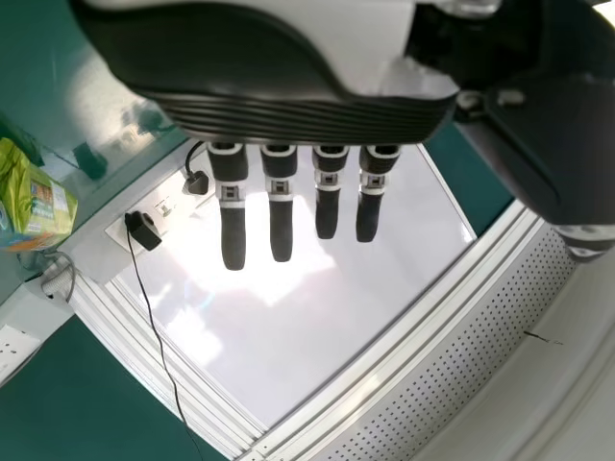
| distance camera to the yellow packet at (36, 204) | 6 in |
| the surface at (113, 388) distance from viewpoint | 25 in |
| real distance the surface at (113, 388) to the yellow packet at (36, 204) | 25 in |
